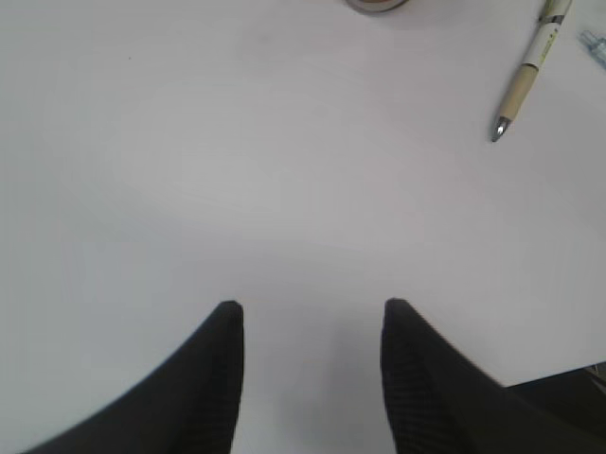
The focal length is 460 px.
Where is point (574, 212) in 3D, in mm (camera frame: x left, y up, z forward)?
(-179, -1, 310)

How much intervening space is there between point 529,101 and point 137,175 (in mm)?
263

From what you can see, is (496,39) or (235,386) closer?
(235,386)

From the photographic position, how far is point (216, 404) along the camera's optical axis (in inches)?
3.63

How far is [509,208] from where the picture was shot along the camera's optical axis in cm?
30.9

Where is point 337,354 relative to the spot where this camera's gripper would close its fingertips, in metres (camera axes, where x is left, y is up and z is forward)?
(-0.020, -0.060, 0.180)

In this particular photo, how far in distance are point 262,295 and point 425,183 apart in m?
0.130

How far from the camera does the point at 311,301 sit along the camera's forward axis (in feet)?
0.991

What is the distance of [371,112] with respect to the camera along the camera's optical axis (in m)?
0.309

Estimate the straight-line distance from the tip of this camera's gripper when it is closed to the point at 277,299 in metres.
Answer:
0.183

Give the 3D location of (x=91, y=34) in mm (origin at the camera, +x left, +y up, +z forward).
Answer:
(138, 115, 305)

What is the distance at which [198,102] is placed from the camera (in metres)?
0.306

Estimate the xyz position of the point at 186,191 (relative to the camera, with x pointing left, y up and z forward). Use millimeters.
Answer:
(76, 13, 303)

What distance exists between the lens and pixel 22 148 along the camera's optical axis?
301mm

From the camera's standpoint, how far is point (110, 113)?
0.995ft

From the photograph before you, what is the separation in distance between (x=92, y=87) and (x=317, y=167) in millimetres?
155

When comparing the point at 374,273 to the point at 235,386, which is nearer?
the point at 235,386

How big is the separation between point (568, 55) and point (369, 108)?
0.456ft

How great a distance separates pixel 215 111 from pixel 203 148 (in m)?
0.026

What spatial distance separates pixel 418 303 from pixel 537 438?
24.7 centimetres

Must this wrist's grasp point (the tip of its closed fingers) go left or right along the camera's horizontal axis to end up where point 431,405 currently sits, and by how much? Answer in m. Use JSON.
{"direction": "right", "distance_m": 0.019}

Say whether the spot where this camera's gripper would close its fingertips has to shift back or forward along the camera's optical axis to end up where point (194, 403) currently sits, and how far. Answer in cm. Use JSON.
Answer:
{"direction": "back", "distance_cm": 4.5}

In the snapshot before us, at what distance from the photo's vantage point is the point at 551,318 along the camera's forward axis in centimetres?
30.6

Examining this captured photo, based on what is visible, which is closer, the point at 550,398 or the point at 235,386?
the point at 235,386

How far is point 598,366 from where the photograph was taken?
30.8 cm
